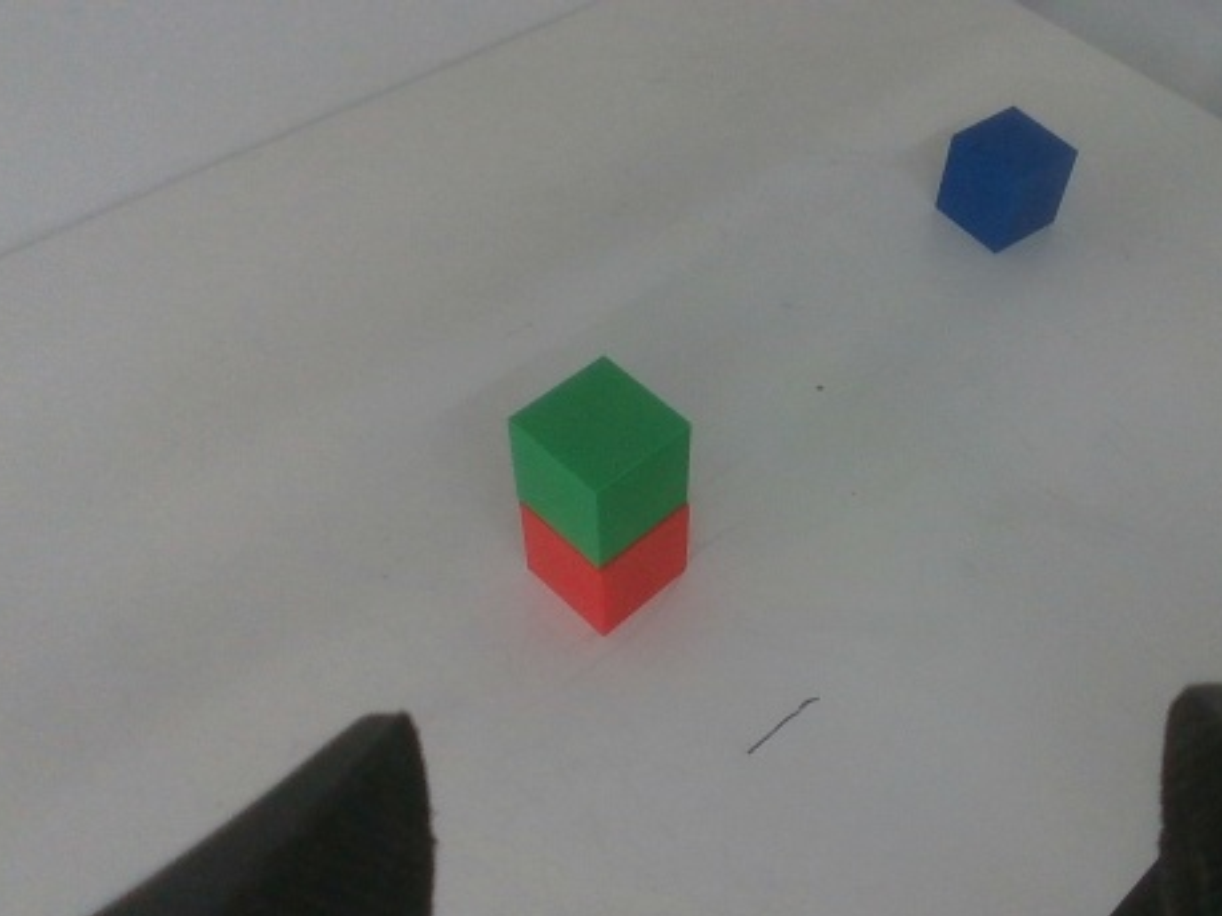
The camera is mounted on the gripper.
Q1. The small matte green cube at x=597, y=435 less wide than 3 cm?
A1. No.

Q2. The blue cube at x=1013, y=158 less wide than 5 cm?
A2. No.

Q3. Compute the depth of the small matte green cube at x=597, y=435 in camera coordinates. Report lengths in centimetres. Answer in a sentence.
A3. In this image, the depth of the small matte green cube at x=597, y=435 is roughly 45.8 cm.

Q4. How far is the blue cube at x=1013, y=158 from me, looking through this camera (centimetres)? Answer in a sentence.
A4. Seen from the camera, the blue cube at x=1013, y=158 lies at a depth of 65.8 cm.

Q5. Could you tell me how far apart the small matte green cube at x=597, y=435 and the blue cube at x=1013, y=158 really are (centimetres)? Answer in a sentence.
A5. Measured point to point, the small matte green cube at x=597, y=435 and the blue cube at x=1013, y=158 are 32.2 cm apart.

